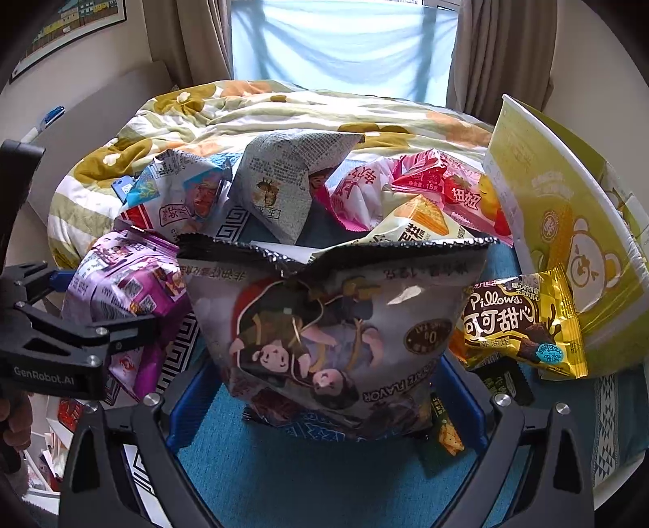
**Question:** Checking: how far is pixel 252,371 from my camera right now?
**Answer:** 7.6 cm.

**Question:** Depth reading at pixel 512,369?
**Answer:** 13.6 cm or so.

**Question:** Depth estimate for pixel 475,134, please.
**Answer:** Roughly 67.5 cm.

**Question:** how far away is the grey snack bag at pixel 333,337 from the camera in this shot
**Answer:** It's roughly 7.3 cm from the lens.

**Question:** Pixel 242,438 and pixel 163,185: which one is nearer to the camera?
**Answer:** Pretty sure it's pixel 242,438.

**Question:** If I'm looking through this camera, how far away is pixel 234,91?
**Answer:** Roughly 84.2 cm from the viewpoint.

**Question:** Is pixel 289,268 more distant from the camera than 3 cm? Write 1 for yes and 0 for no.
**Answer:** 1

